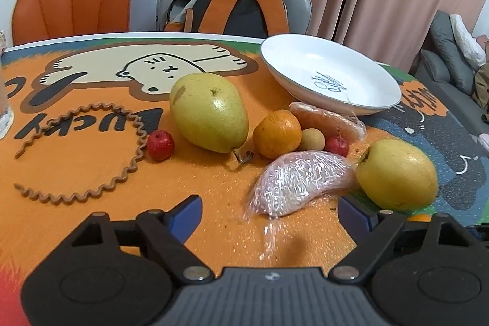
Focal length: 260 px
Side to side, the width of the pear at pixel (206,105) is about 5.8 cm.
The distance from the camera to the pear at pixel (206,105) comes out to 18.6 cm.
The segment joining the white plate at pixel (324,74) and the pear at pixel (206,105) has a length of 23.8 cm.
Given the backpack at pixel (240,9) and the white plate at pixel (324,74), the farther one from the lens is the backpack.
